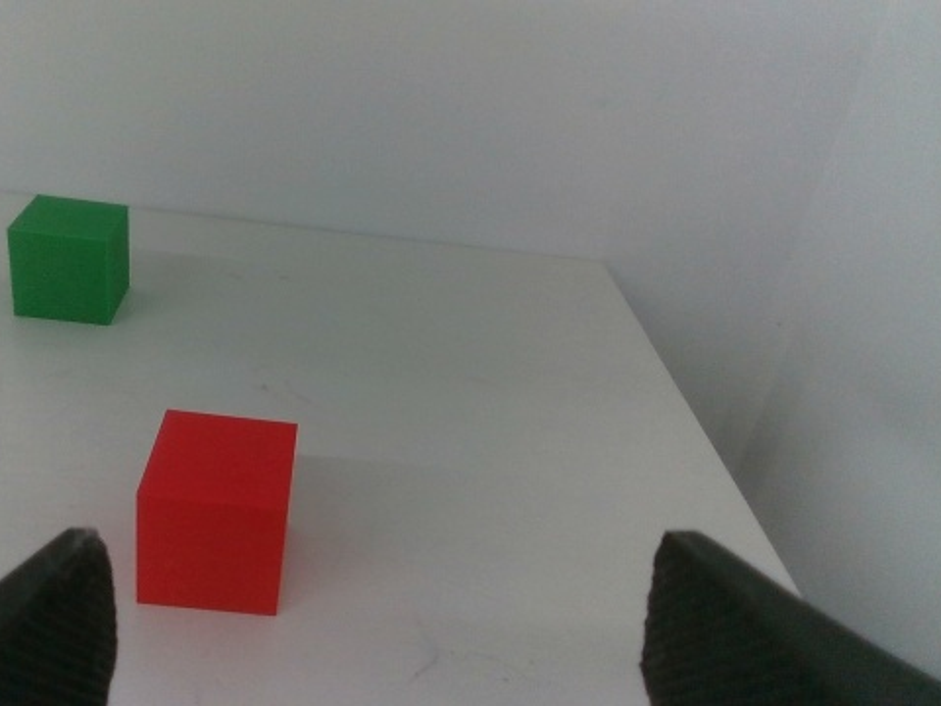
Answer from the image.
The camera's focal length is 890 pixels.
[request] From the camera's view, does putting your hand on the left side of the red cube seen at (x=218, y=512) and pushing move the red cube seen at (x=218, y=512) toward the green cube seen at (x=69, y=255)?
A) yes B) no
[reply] B
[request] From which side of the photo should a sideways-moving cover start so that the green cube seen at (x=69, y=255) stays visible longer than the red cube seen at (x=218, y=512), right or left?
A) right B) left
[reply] A
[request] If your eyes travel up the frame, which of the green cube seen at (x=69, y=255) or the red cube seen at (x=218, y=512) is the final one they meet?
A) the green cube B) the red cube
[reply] A
